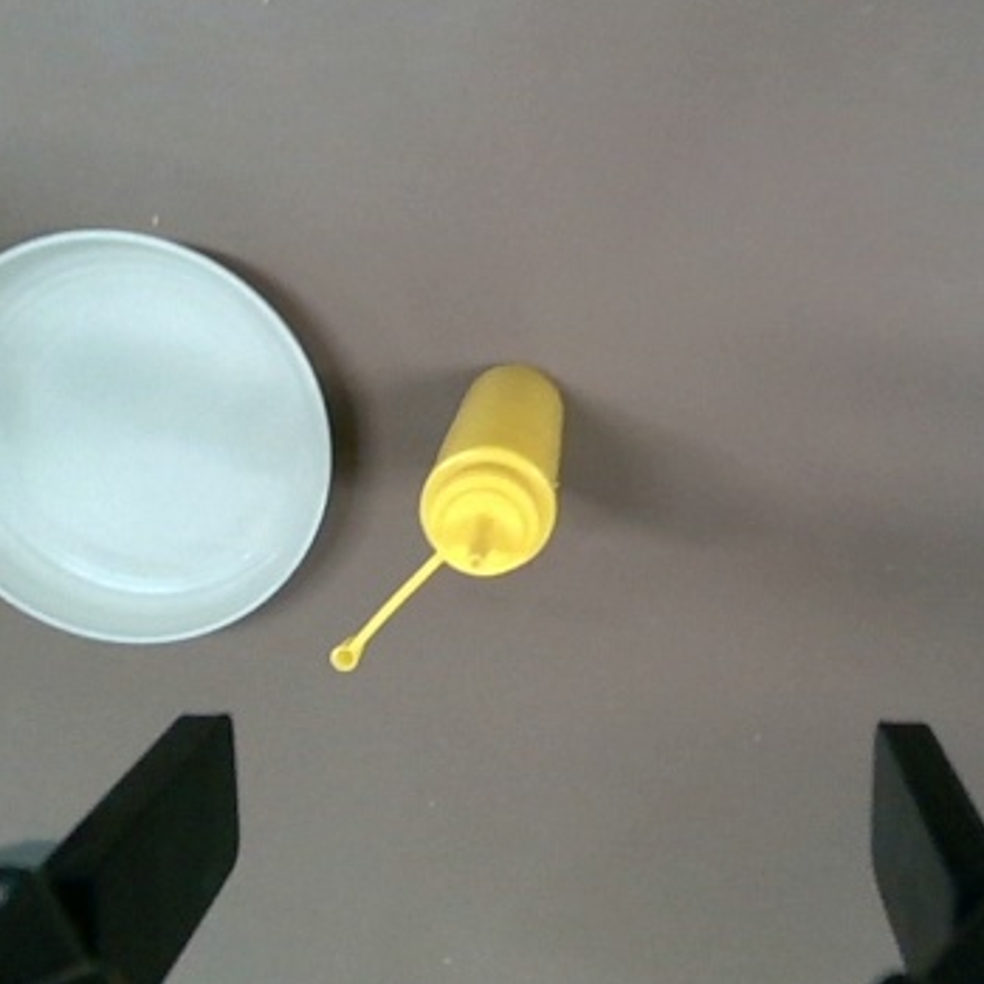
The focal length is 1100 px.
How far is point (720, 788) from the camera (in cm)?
56.3
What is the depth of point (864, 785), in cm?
56.1
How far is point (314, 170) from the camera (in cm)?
49.8
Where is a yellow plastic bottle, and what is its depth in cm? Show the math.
Position in the image: (494, 483)
Opposite edges: (421, 511), (524, 564)
Size in pixels = sqrt((524 - 421)^2 + (564 - 511)^2) = 116 px
Actual size: about 4.0 cm
Depth = focal length * actual size / size in pixels = 1100 * 4.0 / 116 = 37.9 cm
